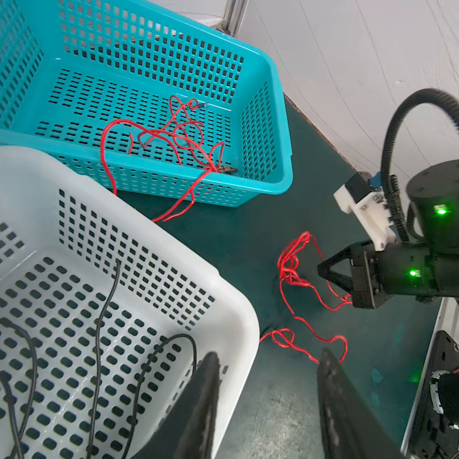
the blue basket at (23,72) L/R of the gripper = Left.
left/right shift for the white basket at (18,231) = 0.229 m to the left.
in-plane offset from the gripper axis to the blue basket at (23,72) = 0.304 m to the left, 0.099 m up.
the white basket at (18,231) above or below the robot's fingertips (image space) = Above.
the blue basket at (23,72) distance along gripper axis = 0.302 m.
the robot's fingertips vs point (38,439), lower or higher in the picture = Higher.
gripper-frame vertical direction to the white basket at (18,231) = Down.
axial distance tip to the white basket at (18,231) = 0.144 m.
